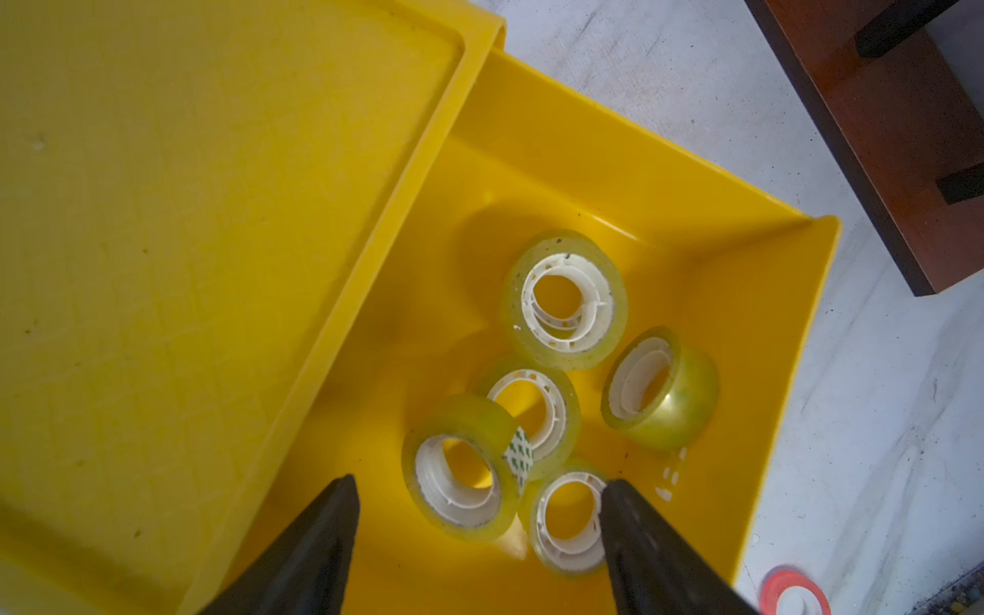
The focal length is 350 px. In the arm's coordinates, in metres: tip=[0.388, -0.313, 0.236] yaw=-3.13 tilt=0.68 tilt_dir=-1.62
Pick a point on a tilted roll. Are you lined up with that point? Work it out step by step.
Tilted roll: pixel (460, 468)
Spot straight below the gripper: (480, 474)
Error right in the picture ≈ -0.008 m
Error up in the picture ≈ -0.005 m
Picture right, in the arm's axes = (cos(yaw), sin(yaw)) = (cos(-3.13), sin(-3.13)) = (-1.000, -0.012)
Picture up, in the arm's axes = (-sin(yaw), cos(yaw)) = (0.012, -1.000)
Move = error right * picture right + error up * picture up = -0.008 * (-1.000, -0.012) + (-0.005) * (0.012, -1.000) = (0.008, 0.005) m
Goal = tip + move = (0.388, -0.313) + (0.008, 0.005) = (0.396, -0.308) m
Length of the move = sqrt(0.008^2 + 0.005^2) = 0.009 m
Lined up (within 0.02 m)? 0.009 < 0.02, so yes
